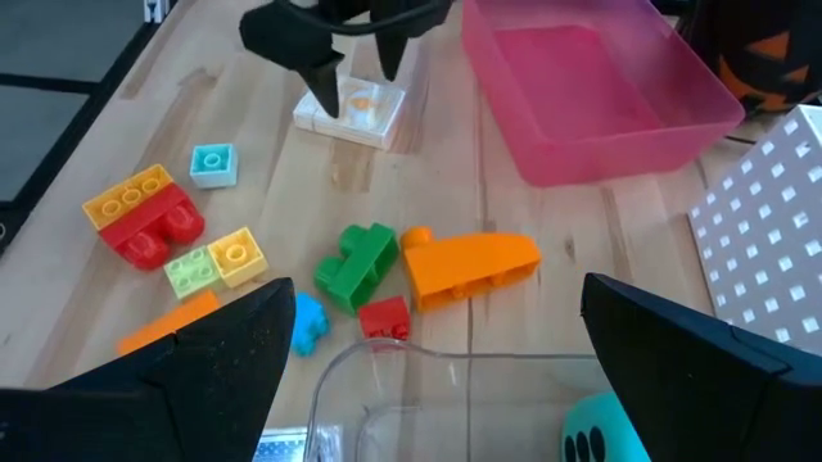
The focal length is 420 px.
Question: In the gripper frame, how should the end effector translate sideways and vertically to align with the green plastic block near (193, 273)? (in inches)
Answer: left by 6.5 inches and down by 3.1 inches

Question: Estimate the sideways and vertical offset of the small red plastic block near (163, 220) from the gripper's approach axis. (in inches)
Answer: left by 7.8 inches and down by 1.9 inches

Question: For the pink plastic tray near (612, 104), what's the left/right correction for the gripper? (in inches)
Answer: right by 8.0 inches

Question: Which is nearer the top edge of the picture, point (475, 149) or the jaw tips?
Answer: point (475, 149)

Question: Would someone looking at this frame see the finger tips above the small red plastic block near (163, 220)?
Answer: no

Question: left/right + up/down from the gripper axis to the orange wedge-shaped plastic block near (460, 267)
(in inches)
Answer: right by 1.0 inches and down by 2.9 inches

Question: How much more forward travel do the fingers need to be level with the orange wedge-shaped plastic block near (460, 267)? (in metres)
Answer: about 0.174 metres

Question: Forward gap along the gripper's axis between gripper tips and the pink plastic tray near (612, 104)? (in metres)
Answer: about 0.364 metres

